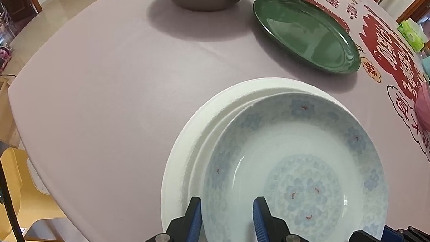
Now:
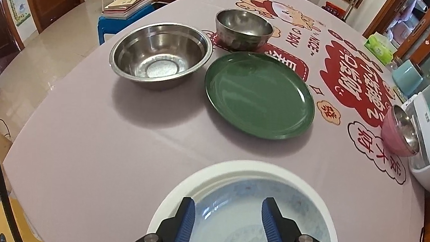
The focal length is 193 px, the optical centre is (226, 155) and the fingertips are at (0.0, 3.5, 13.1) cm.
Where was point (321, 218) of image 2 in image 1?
[378, 159]
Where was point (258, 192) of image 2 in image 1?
[314, 116]
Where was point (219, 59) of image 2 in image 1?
out of view
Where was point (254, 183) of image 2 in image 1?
[312, 102]
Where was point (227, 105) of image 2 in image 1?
[276, 31]
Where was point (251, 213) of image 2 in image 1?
[306, 140]
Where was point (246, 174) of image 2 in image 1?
[301, 94]
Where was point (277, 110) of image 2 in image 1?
[326, 48]
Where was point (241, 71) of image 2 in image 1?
[288, 8]
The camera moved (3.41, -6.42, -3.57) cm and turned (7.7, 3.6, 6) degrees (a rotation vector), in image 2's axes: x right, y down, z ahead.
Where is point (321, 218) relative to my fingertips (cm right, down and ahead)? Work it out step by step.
In image 1: (378, 159)
Lens distortion: too large to triangulate
Estimated depth ≈ 21.0 cm
Right of the camera ≈ 11.9 cm
Down from the camera ≈ 7.9 cm
Offset = (right, down, depth) - fingertips = (11.9, 7.9, 21.0) - (0.0, 3.5, 13.1) = (11.9, 4.4, 7.9) cm
Between the fingers? no
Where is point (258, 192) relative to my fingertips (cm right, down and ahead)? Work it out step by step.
In image 1: (314, 116)
Lens distortion: too large to triangulate
Estimated depth ≈ 20.7 cm
Right of the camera ≈ 3.6 cm
Down from the camera ≈ 4.1 cm
Offset = (right, down, depth) - fingertips = (3.6, 4.1, 20.7) - (0.0, 3.5, 13.1) = (3.6, 0.6, 7.6) cm
Between the fingers? no
